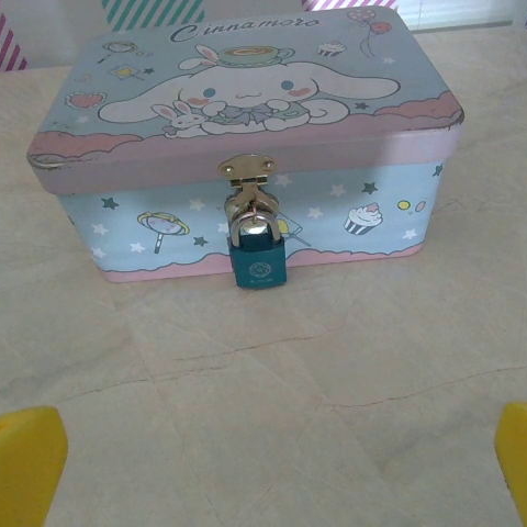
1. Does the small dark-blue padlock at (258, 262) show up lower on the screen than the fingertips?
No.
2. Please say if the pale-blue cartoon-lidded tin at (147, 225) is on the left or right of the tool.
Left.
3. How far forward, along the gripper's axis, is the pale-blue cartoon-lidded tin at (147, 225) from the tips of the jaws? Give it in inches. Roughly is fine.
Around 4 inches.
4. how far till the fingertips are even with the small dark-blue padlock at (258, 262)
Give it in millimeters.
Around 111 millimeters.
